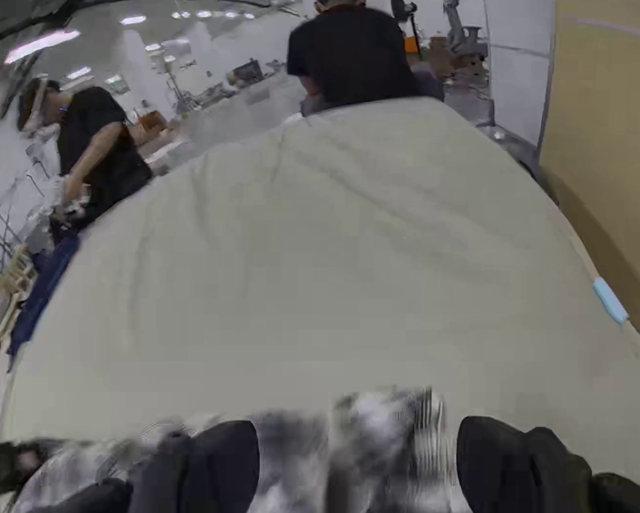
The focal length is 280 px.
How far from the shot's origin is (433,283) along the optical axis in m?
0.214

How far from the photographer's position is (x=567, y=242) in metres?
0.203

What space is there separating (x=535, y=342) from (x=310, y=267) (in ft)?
0.681

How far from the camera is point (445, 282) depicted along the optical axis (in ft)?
0.692

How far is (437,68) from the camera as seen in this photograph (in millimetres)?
2927

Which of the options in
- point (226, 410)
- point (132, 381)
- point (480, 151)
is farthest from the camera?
point (480, 151)

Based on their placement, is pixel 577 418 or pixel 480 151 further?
pixel 480 151

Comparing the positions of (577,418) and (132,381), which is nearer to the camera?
(577,418)

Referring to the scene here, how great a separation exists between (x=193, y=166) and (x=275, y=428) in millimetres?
740

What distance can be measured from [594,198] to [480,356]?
0.657m

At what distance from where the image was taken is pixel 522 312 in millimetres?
168

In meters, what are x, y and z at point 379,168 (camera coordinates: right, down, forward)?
(0.081, -0.126, 0.379)

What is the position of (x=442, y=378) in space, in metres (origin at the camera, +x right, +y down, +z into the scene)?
(0.079, 0.079, 0.155)

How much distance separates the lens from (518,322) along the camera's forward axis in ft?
0.540

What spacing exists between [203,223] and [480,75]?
12.385ft

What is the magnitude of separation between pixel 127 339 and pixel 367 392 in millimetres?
304

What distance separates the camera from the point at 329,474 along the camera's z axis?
5.21 inches

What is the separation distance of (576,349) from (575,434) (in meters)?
0.064

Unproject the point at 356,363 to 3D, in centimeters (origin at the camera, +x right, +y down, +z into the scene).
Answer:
(2.5, 7.5, 18.3)

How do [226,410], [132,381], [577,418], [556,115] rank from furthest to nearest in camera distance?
[556,115], [132,381], [226,410], [577,418]

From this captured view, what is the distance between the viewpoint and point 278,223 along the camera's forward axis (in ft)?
1.137

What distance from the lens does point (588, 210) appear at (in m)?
0.467

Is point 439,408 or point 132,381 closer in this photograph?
point 439,408
